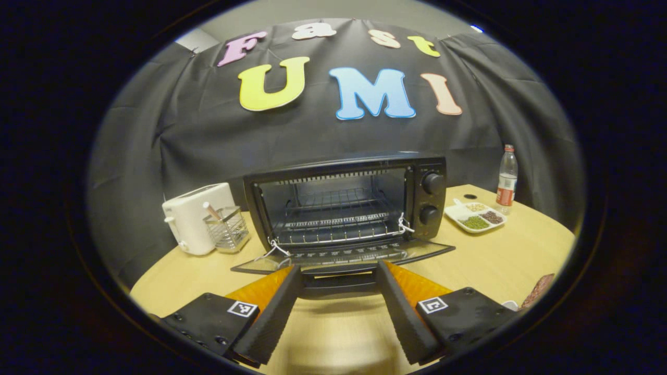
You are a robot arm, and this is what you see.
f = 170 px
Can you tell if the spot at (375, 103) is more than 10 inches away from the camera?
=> yes
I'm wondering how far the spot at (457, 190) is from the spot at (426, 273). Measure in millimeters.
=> 542
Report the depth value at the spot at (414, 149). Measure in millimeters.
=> 647
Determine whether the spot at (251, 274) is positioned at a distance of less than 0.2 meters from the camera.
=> no
